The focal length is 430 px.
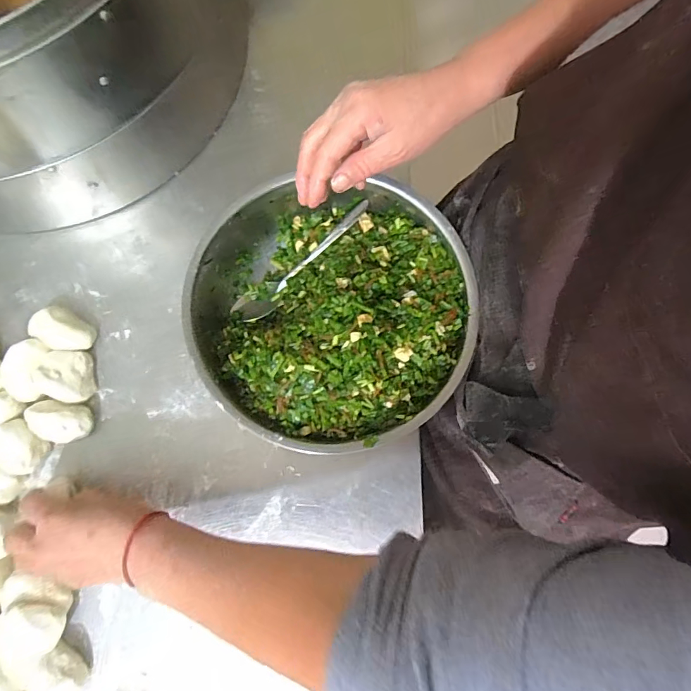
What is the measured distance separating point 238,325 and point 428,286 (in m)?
0.188

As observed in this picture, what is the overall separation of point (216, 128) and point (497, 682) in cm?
54.8

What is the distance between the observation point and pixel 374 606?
0.230 m

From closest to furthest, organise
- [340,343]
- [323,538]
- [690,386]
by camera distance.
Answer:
1. [690,386]
2. [340,343]
3. [323,538]

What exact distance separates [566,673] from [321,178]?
12.76 inches

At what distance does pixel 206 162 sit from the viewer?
0.492m

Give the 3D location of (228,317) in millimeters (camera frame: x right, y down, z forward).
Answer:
(-118, -28, 430)

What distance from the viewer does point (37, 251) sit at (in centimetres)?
46.5

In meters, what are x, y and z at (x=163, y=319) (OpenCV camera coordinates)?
(-0.194, -0.028, 0.455)

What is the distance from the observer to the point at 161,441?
431mm

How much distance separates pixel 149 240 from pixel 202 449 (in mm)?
235

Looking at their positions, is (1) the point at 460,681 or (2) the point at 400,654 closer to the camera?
(1) the point at 460,681

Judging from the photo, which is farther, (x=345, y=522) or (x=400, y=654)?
(x=345, y=522)

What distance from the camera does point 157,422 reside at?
1.424 ft

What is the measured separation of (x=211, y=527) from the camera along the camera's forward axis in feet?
1.362

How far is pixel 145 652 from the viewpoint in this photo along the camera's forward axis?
1.299 feet

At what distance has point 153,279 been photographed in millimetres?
462

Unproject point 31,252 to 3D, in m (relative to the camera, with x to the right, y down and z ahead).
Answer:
(-0.343, -0.102, 0.465)

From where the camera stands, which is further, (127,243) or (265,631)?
(127,243)

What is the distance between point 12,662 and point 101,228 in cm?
41.6

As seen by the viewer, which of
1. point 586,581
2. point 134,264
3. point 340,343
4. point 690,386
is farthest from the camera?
point 134,264

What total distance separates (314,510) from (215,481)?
0.102 metres

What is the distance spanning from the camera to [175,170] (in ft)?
1.581
